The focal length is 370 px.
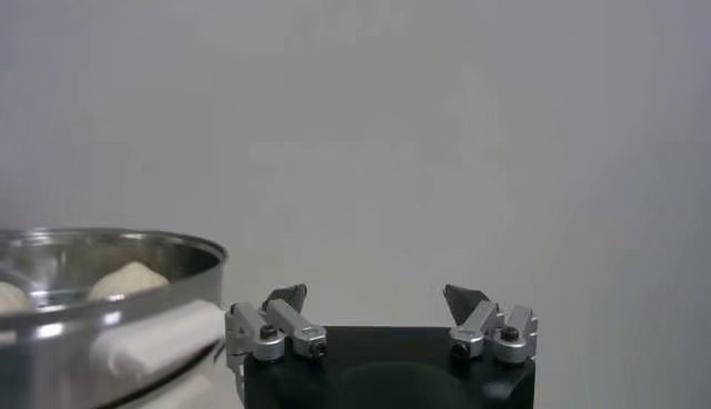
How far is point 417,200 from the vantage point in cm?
51.7

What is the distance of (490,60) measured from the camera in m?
0.473

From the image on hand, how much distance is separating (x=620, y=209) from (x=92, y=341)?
1.698 ft

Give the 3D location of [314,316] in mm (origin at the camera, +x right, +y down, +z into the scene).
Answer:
(-71, 169, 581)

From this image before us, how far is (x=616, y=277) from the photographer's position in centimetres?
43.6

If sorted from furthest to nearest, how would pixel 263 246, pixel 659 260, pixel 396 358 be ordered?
pixel 263 246, pixel 659 260, pixel 396 358

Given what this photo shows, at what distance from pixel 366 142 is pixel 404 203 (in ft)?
0.350

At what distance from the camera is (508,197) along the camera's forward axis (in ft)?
1.547

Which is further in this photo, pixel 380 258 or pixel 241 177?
pixel 241 177

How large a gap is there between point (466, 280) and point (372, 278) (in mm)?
133

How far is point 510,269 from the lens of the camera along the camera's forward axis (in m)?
0.477

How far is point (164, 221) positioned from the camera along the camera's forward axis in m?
0.679

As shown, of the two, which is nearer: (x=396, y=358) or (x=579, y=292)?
(x=396, y=358)

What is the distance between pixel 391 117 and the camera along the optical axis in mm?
527

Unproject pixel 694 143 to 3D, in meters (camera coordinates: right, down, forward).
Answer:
(0.369, -0.071, 0.402)

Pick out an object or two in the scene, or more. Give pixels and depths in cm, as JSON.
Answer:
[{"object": "steamer", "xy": [111, 250], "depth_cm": 43.3}]

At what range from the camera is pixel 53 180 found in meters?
0.772

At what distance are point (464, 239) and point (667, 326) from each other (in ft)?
0.802
